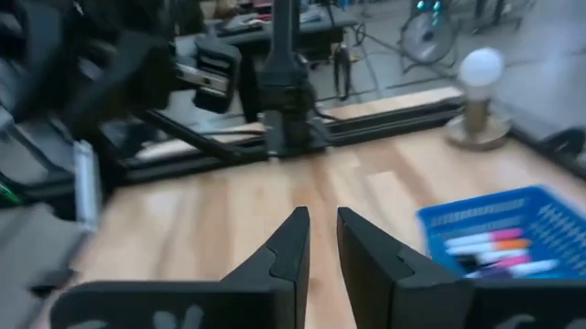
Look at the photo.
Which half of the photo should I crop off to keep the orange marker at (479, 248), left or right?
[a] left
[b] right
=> [a]
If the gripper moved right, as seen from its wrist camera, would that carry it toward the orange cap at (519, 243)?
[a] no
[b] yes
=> [b]
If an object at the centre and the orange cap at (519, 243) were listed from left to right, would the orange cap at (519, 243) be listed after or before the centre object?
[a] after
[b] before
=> [a]
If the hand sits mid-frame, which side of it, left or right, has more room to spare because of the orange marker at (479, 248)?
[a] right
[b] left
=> [b]
